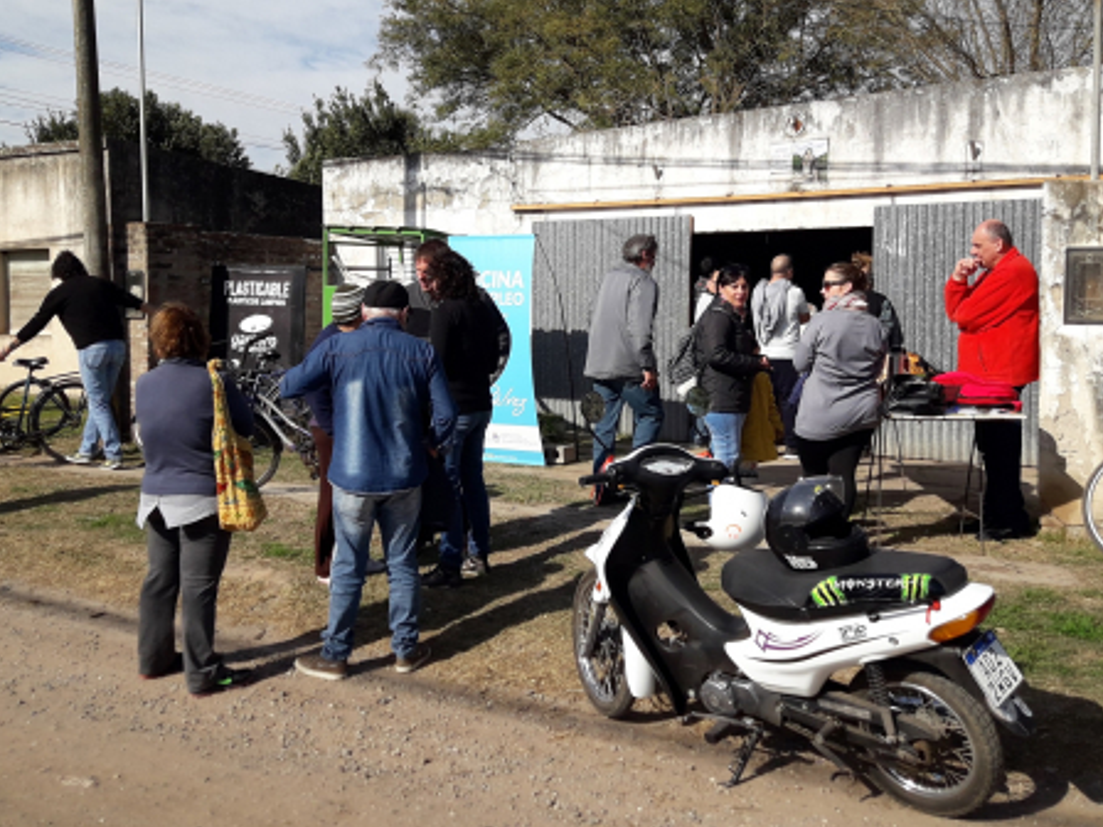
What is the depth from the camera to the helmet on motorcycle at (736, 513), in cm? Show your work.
Edge pixels: (732, 484), (732, 550)
Actual size parallel to the image plane ≈ 23.6 cm
Size in the image = 550 - 484 = 66 px
Focal length ≈ 1090 px
Depth = focal length · actual size / size in the image = 1090 · 23.6 / 66 = 389.8 cm
